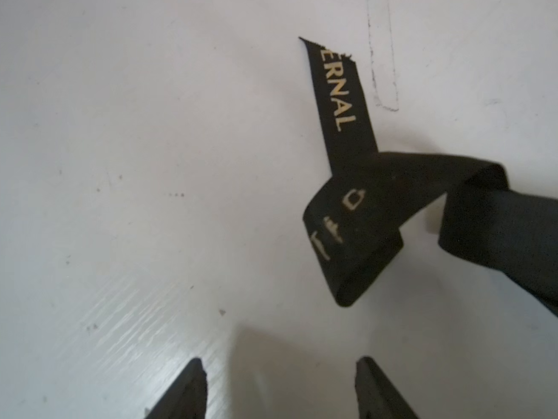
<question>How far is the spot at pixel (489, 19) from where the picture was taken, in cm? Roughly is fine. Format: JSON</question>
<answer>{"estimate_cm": 16}</answer>
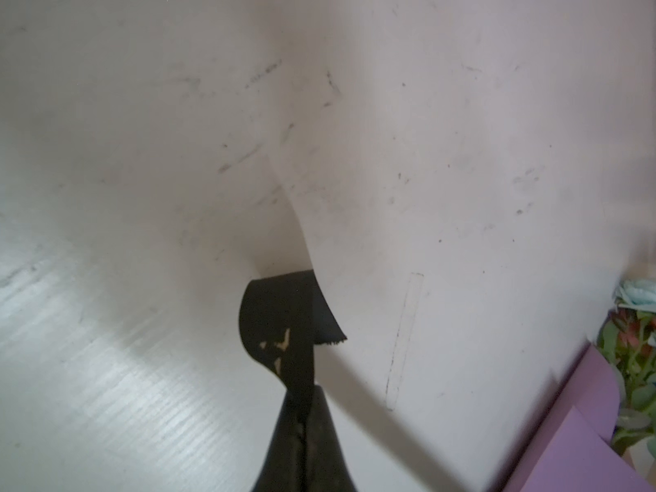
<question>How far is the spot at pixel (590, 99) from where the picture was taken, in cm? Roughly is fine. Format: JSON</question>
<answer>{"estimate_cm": 26}</answer>
